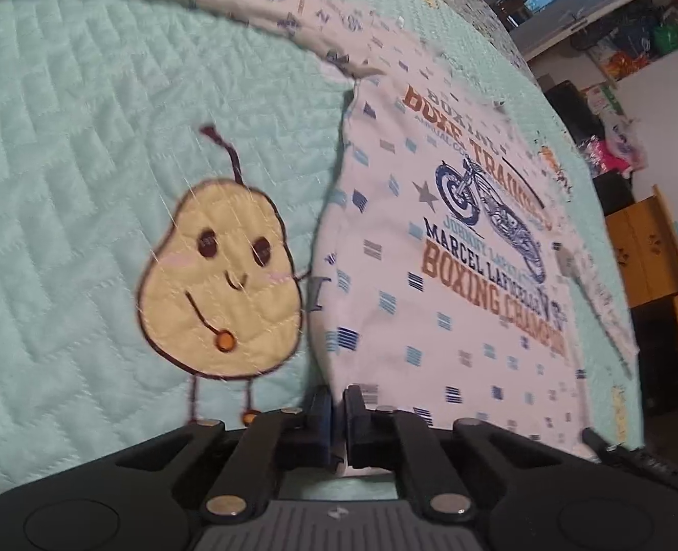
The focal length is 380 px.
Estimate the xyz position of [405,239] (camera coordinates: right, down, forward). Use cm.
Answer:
(4.1, -2.2, 23.2)

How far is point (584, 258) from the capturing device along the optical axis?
1.704 ft

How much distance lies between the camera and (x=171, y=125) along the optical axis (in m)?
0.162

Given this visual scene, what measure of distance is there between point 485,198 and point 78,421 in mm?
350

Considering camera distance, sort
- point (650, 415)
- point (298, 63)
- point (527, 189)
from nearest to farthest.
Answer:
point (298, 63)
point (527, 189)
point (650, 415)

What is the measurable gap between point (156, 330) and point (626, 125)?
2.507 metres

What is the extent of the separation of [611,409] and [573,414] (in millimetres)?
192

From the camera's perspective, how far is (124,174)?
0.457 ft

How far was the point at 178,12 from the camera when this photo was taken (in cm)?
19.3

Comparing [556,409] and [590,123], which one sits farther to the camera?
[590,123]

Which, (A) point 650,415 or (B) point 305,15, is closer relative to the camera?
(B) point 305,15

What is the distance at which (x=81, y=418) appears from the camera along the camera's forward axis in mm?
97

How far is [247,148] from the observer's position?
0.613ft

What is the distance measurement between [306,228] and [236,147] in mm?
56

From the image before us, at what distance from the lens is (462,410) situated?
0.207 m

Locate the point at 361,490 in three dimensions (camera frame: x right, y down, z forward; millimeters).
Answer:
(9, 90, 143)

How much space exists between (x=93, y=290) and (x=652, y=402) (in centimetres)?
174.6

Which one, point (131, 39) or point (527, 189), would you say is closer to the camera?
point (131, 39)

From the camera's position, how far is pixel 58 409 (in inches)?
3.68

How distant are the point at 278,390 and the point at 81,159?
129mm

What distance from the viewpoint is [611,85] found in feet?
6.153

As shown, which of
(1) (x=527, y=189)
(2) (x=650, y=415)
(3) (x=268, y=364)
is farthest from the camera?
(2) (x=650, y=415)

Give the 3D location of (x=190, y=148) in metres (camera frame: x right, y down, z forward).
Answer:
(-0.070, -0.061, 0.165)
